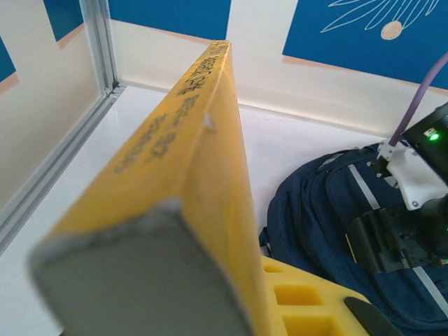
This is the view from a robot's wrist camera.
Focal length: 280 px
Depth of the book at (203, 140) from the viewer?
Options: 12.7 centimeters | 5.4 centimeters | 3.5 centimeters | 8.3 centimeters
5.4 centimeters
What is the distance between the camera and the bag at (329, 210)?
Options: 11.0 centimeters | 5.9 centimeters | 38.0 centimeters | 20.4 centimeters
38.0 centimeters
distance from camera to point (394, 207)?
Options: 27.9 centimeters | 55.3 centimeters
27.9 centimeters
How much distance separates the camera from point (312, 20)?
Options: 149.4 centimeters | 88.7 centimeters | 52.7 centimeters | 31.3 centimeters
52.7 centimeters
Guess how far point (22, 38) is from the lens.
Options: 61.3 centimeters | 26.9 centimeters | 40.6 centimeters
40.6 centimeters
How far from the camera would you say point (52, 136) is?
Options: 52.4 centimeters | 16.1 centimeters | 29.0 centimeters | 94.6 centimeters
52.4 centimeters
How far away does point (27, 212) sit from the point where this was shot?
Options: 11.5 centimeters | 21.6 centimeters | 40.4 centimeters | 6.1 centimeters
40.4 centimeters
